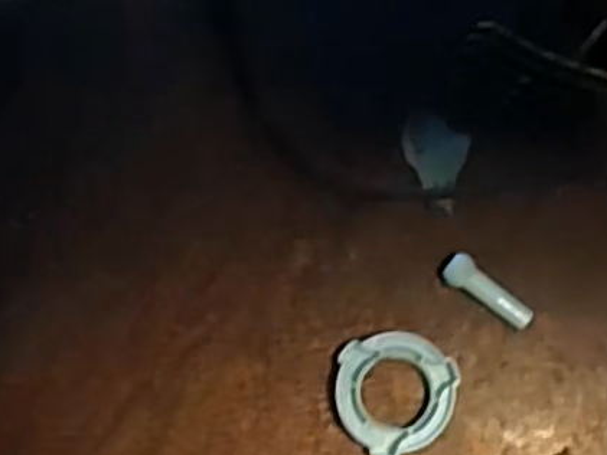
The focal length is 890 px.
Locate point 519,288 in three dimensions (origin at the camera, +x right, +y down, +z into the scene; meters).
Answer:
(0.104, 0.030, 0.427)

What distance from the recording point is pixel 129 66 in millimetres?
479

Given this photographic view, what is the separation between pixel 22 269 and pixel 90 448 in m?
0.093

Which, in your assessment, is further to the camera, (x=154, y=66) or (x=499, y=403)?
(x=154, y=66)

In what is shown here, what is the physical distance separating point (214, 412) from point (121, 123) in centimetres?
15.7

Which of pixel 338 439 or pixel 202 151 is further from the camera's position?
pixel 202 151

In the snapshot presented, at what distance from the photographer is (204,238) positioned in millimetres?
446

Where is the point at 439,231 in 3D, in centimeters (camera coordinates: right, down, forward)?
(6.6, 0.2, 43.4)

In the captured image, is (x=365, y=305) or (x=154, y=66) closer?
(x=365, y=305)

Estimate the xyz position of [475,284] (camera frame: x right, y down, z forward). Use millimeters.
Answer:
(81, 27, 417)

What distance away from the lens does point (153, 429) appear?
1.398 ft

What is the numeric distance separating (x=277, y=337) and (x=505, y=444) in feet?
0.386

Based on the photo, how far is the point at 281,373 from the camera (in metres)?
0.426

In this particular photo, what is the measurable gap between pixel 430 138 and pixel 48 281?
20.0 centimetres

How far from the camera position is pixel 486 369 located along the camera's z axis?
16.43 inches

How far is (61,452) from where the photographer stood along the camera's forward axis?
426 millimetres

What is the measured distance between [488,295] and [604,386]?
0.070 metres

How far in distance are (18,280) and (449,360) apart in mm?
211

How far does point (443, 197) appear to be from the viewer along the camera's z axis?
43.7 centimetres

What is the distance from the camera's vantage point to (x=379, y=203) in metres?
0.440

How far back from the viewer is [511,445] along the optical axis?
16.17 inches
